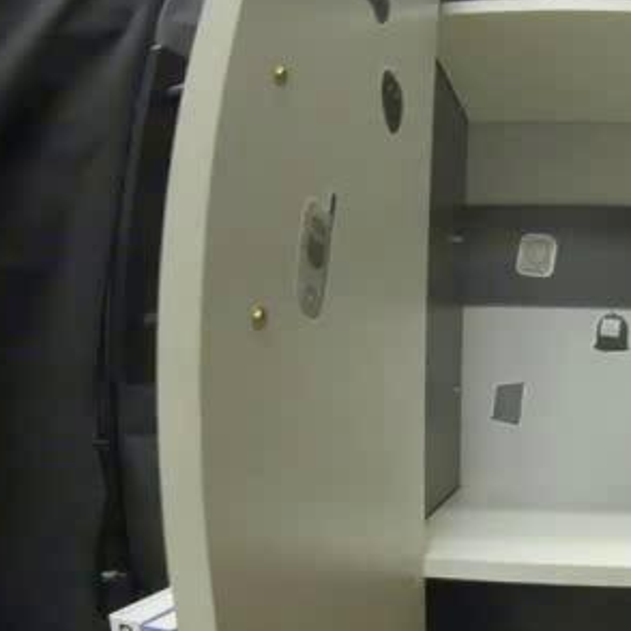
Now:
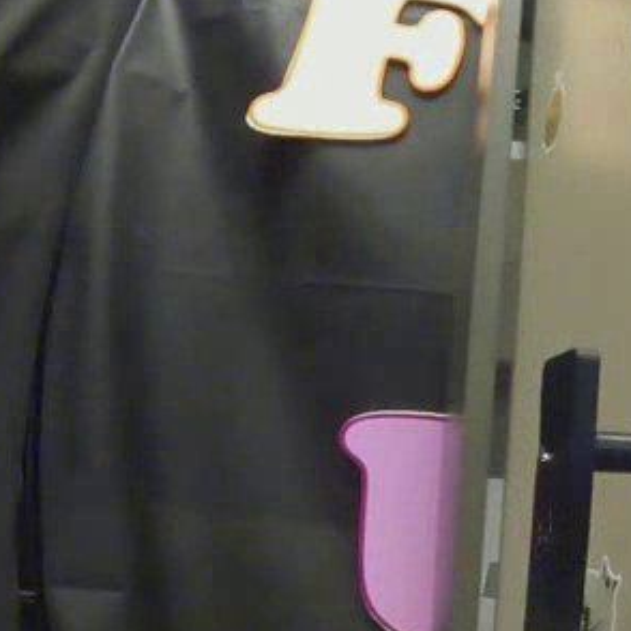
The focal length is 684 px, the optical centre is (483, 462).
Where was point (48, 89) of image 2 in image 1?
[103, 42]
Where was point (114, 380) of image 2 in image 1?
hidden
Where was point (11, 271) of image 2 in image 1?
[85, 182]
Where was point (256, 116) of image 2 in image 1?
hidden
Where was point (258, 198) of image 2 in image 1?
hidden
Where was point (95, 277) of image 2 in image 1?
[158, 182]
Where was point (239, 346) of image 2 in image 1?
hidden
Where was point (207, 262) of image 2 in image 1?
hidden
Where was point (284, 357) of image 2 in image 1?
hidden
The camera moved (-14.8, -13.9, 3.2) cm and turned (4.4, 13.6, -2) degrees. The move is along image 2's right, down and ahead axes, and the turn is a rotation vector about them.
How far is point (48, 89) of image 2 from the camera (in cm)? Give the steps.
In image 1: (103, 42)
Lens distortion: too large to triangulate
Estimated depth ≈ 47.7 cm
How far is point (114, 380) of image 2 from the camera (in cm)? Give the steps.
In image 1: hidden, so can't triangulate
Estimated depth ≈ 60.8 cm
